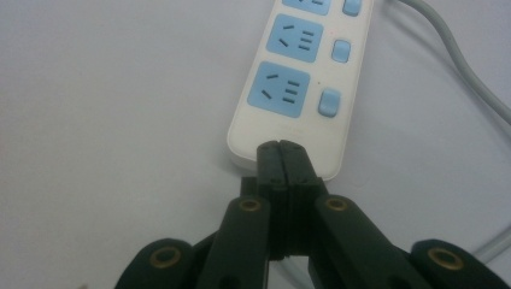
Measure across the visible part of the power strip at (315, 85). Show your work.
True size ≈ 6.9 cm
Edges: (250, 72), (354, 93)
Size in the image = sqrt((354 - 250)^2 + (93 - 72)^2) = 106 px
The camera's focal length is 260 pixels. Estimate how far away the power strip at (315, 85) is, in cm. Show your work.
Distance = focal length * true size / size in the image = 260 * 6.9 / 106 = 16.9 cm
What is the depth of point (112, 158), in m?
0.18
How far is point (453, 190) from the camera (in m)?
0.18
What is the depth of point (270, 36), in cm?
18.0
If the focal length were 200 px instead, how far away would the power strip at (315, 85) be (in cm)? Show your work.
Distance = focal length * true size / size in the image = 200 * 6.9 / 106 = 13.0 cm
